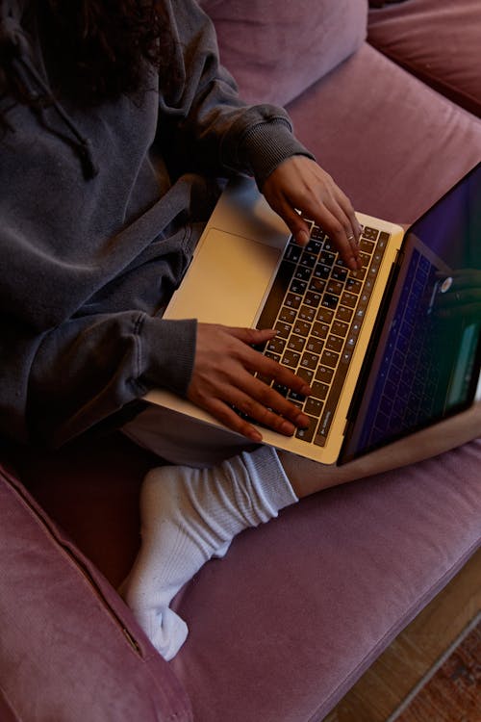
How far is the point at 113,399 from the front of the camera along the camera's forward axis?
70cm

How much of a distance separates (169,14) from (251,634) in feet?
2.42

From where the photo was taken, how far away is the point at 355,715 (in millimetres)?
1073

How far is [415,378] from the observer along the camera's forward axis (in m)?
0.75

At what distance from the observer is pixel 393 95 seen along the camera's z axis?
1.16 metres

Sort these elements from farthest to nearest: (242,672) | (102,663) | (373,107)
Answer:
(373,107), (242,672), (102,663)

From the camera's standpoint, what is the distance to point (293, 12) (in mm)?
1037

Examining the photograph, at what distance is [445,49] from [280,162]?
64cm

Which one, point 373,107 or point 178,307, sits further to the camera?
point 373,107

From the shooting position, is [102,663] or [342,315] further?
[342,315]

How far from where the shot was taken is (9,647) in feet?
2.01

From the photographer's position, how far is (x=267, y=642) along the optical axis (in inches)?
30.4

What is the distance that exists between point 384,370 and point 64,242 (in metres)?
0.39

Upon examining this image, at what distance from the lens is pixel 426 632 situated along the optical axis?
113 centimetres

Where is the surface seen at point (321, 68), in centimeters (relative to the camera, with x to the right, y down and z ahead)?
(14, -50, 112)

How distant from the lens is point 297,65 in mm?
1084

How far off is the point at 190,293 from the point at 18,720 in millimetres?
484

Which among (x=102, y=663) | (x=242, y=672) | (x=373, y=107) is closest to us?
(x=102, y=663)

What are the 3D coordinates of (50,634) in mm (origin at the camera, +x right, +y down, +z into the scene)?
(-184, 265, 631)

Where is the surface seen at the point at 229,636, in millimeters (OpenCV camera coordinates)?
(-13, 328, 776)

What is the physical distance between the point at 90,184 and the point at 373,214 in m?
0.50

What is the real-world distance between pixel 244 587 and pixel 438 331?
0.39 meters

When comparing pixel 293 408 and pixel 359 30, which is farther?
pixel 359 30
